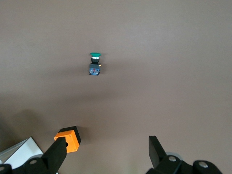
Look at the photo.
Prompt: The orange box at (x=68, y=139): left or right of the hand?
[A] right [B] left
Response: [B]

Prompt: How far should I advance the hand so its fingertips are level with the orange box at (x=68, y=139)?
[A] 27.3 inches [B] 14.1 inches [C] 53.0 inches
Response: [B]

